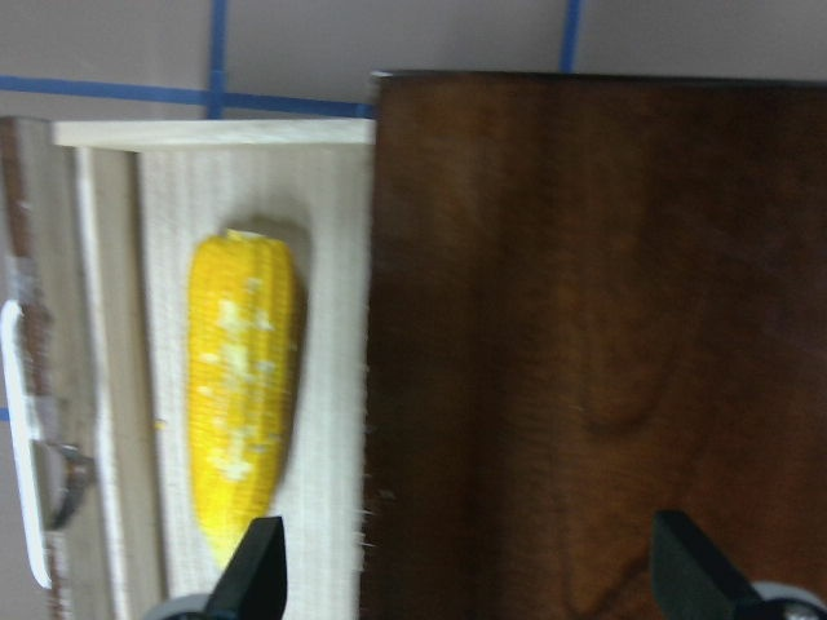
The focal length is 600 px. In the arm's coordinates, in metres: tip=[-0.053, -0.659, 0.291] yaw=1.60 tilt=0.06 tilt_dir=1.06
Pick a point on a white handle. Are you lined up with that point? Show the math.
White handle: at (27, 470)
Going straight down, the gripper lands at: (438, 425)
Error right in the picture ≈ -0.187 m
Error up in the picture ≈ -0.029 m
Picture right, in the arm's axes = (cos(yaw), sin(yaw)) = (cos(1.60), sin(1.60)) = (-0.029, 1.000)
Picture up, in the arm's axes = (-sin(yaw), cos(yaw)) = (-1.000, -0.029)
Move = error right · picture right + error up · picture up = -0.187 · (-0.029, 1.000) + (-0.029) · (-1.000, -0.029) = (0.034, -0.186) m
Target = tip + move = (-0.053, -0.659) + (0.034, -0.186) = (-0.019, -0.845) m
Length of the move = √(0.034² + (-0.186)²) = 0.189 m
Lined up (within 0.02 m)? 0.189 ≥ 0.02, so no
